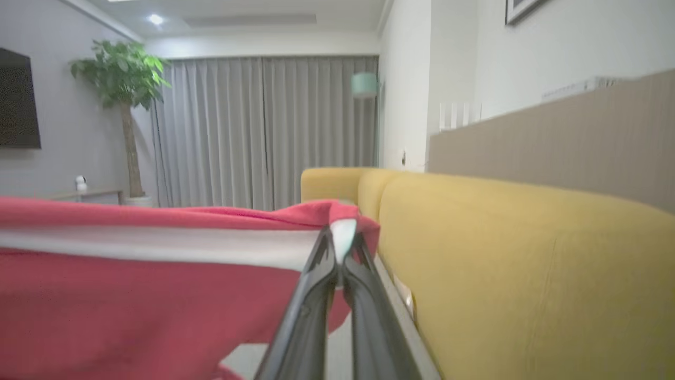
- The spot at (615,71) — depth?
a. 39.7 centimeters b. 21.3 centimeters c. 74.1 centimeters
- c.
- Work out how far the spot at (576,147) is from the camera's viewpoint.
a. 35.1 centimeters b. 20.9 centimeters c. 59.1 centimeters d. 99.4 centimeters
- c.
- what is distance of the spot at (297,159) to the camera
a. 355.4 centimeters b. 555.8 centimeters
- a.
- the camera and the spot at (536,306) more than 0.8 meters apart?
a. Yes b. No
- b.
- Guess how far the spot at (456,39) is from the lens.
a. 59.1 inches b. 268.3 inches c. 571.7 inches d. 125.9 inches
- a.
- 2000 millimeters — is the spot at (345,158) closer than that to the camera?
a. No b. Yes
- a.
